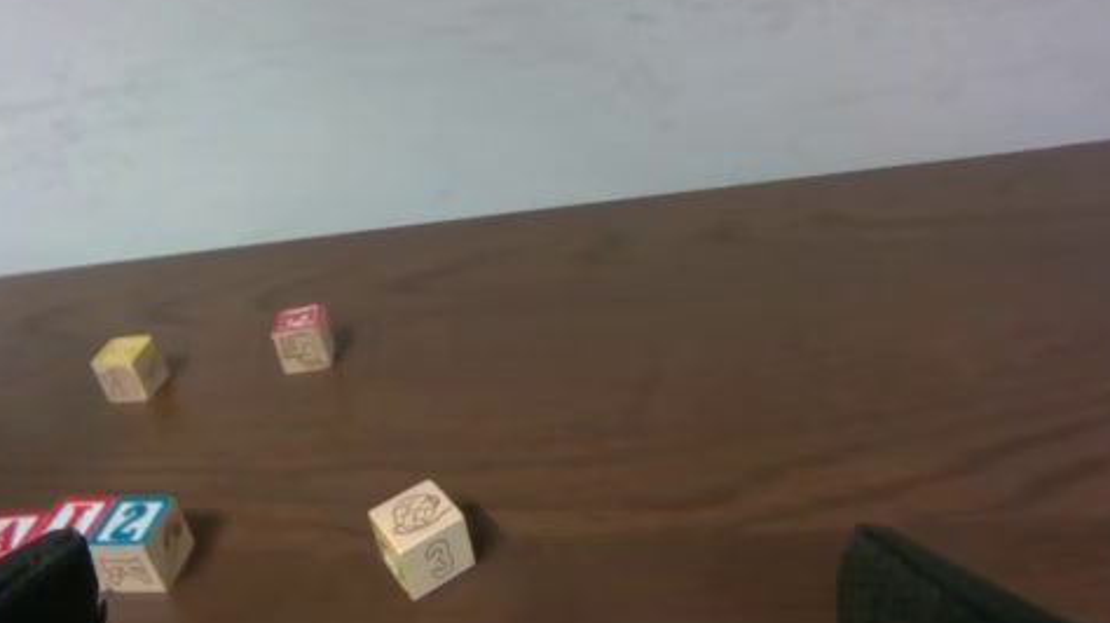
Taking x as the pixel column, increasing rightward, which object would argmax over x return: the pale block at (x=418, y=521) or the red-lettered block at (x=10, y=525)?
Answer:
the pale block
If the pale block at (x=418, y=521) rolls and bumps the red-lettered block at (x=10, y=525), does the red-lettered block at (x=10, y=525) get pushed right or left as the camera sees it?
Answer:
left
